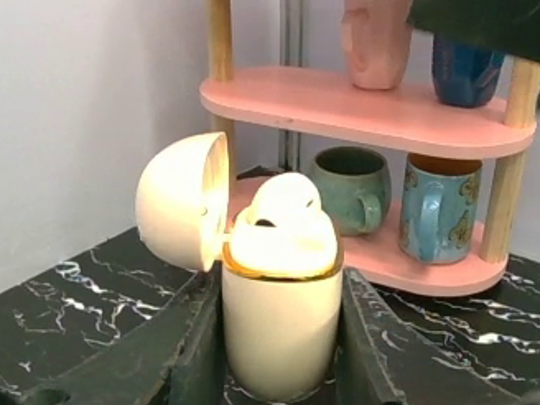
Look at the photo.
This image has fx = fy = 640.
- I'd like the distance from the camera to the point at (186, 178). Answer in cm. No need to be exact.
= 11
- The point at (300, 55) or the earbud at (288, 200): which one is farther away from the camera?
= point at (300, 55)
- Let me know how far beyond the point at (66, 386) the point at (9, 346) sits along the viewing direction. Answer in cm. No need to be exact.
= 58
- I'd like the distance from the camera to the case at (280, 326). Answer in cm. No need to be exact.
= 11
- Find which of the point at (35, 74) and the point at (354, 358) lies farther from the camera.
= point at (35, 74)
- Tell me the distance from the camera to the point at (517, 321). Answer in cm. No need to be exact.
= 69
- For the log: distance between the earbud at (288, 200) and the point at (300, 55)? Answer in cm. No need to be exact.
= 90
